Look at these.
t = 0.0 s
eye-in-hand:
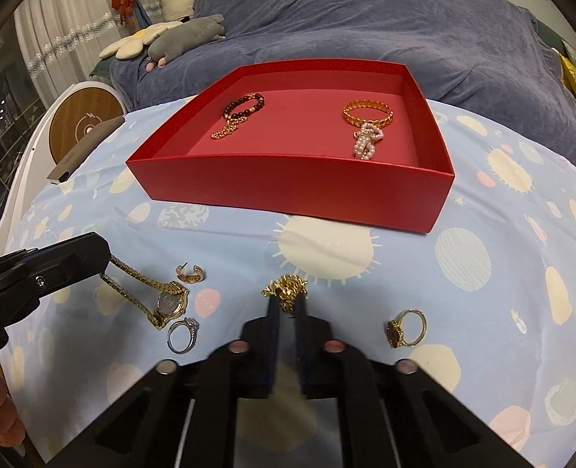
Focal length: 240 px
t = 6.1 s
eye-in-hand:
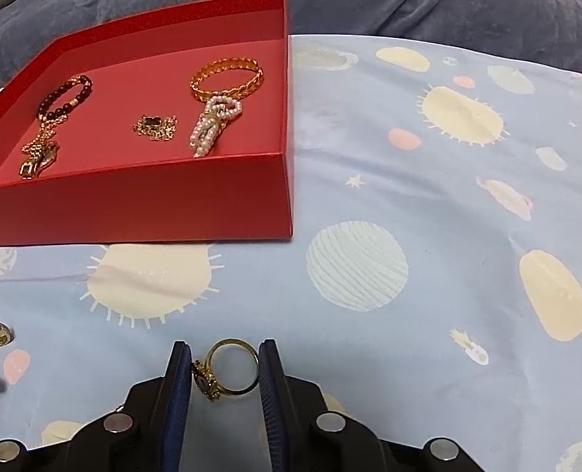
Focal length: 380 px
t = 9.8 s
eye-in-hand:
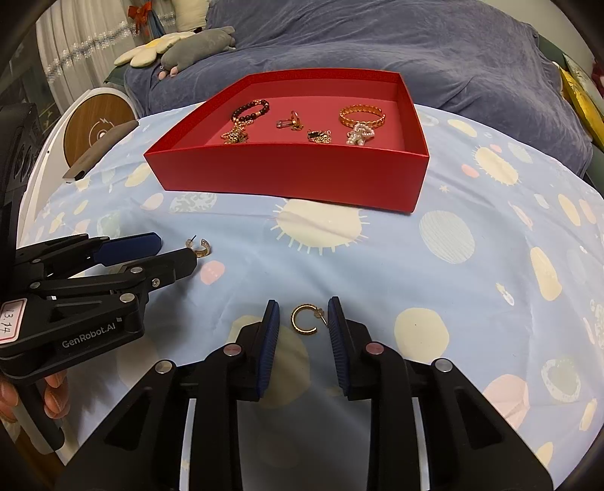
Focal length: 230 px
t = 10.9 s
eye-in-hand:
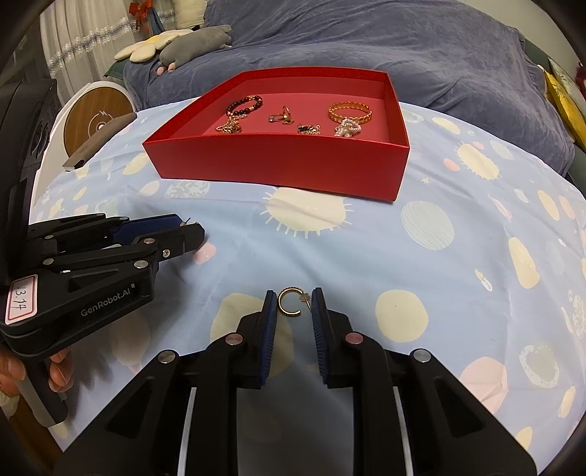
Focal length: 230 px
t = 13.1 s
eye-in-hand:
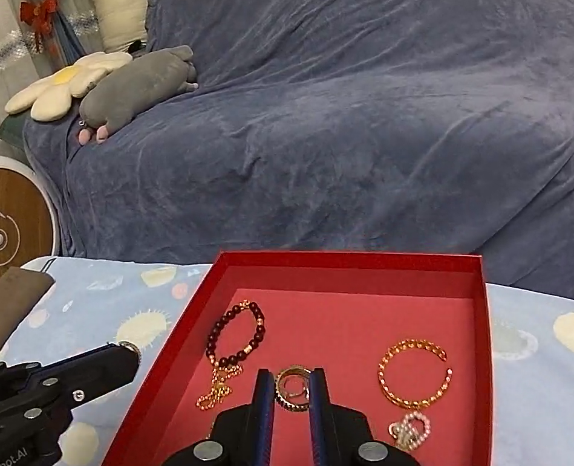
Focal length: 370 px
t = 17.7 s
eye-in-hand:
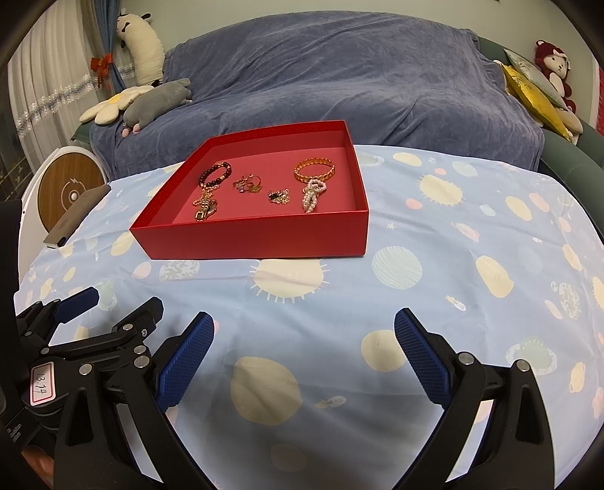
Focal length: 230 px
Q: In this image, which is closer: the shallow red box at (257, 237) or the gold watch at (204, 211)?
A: The nearer one is the shallow red box.
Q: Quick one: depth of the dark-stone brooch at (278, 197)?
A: It's 0.28 metres away.
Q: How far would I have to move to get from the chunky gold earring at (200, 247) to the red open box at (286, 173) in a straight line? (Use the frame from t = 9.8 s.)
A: About 0.08 metres apart.
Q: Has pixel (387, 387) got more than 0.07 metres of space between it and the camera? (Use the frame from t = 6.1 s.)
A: yes
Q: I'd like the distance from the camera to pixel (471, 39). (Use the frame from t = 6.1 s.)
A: Its depth is about 0.64 metres.
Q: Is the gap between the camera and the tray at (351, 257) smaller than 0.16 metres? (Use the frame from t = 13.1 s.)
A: no
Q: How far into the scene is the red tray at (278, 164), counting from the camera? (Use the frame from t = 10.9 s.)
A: Close to 0.16 metres.
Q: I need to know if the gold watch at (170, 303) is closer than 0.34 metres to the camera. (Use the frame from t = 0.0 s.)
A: yes
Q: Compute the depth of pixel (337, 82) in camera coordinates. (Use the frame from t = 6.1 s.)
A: 0.26 metres.
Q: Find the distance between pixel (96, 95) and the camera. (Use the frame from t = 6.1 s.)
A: Around 0.29 metres.
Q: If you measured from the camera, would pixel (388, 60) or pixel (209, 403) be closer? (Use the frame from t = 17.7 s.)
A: Pixel (209, 403) is closest.
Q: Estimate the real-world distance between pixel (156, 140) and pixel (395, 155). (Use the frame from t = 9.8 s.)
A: Somewhere around 0.37 metres.
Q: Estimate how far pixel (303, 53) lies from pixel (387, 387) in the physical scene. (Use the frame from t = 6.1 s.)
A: It comes to 0.27 metres.
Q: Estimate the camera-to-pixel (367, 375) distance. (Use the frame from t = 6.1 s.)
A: Looks like 0.14 metres.
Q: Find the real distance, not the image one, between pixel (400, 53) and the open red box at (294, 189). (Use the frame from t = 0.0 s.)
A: I'd say 0.70 metres.
